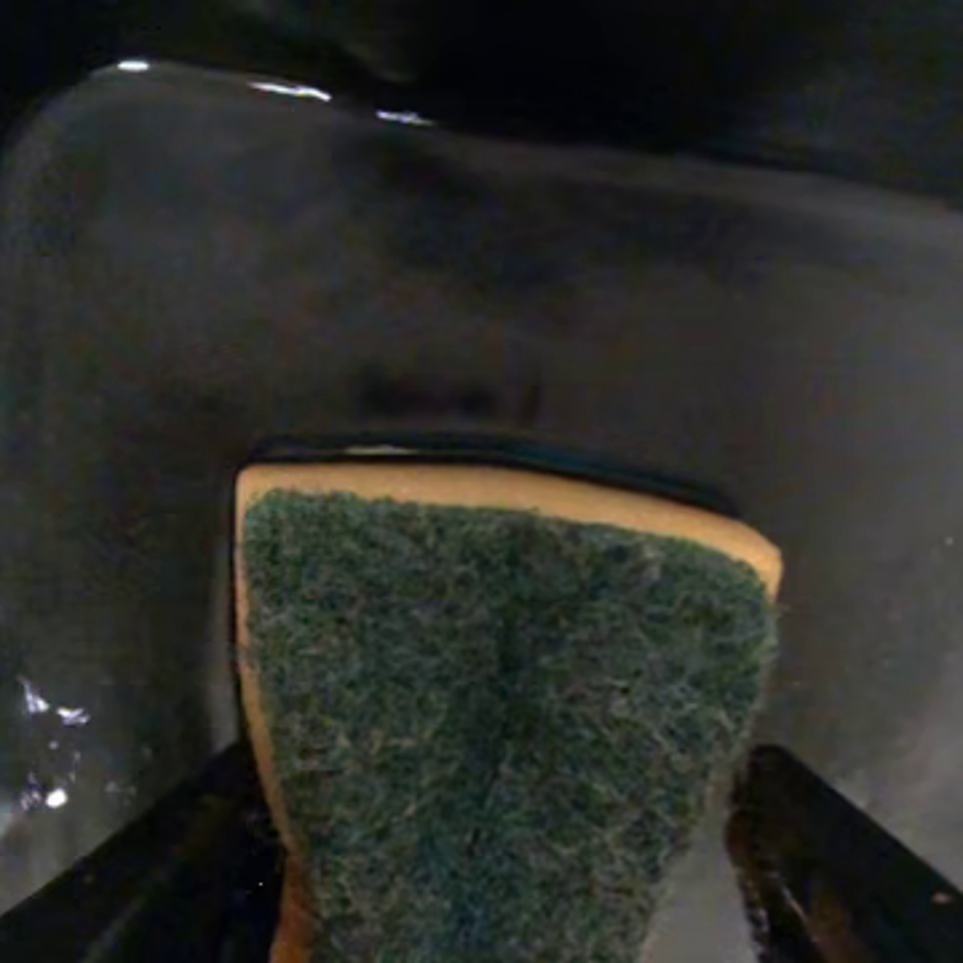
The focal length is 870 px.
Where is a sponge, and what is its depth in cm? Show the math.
Position in the image: (506, 619)
Opposite edges: (247, 714), (753, 714)
Size in the image = 753 − 247 = 506 px
Real size ≈ 4.7 cm
Depth = focal length × real size / size in the image = 870 × 4.7 / 506 = 8.1 cm
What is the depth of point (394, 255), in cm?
10.4
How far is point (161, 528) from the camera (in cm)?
10.1
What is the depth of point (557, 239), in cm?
10.7
